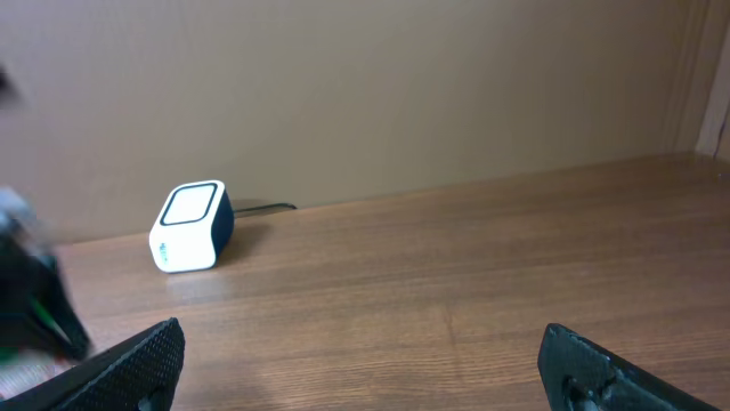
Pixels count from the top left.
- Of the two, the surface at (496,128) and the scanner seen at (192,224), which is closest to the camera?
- The scanner seen at (192,224).
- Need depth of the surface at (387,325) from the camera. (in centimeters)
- 35.8 cm.
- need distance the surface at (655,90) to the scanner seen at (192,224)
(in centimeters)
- 71.9 cm.
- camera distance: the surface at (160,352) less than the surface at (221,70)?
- Yes.
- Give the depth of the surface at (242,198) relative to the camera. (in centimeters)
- 63.9 cm.
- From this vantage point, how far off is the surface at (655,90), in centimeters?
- 57.1 cm.
